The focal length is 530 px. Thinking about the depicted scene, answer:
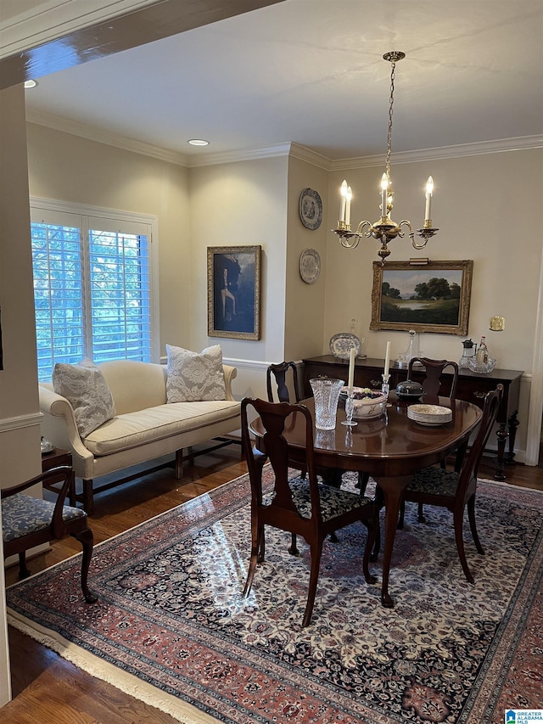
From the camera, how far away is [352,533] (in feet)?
10.8

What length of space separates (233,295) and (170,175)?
1339mm

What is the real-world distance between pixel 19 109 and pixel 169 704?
9.12 ft

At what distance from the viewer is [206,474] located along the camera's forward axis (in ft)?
14.3

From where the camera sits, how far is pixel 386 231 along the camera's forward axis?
2914mm

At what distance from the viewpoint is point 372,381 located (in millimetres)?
4777

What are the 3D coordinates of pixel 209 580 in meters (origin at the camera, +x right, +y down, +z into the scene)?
(-0.32, 1.14, 2.75)

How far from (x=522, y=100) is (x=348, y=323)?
2.51m

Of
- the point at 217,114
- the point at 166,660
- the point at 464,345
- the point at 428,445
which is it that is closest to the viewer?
the point at 166,660

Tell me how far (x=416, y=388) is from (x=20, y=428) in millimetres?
2421

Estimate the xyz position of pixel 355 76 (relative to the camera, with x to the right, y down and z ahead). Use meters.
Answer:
(0.51, -1.72, 3.18)

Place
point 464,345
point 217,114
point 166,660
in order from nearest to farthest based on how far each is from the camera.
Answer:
1. point 166,660
2. point 217,114
3. point 464,345

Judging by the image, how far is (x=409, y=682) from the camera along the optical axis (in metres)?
2.05

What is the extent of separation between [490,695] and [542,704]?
0.18 m

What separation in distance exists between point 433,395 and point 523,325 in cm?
131

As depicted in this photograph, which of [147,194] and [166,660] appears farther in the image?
[147,194]

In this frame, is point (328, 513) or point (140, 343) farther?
point (140, 343)

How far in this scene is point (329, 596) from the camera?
2.62m

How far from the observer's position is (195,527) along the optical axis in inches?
131

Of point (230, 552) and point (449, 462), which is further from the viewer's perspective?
point (449, 462)

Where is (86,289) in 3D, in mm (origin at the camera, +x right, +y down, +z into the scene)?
(-1549, -603, 4402)

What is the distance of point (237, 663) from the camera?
2.13m

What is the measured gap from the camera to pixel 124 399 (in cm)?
437
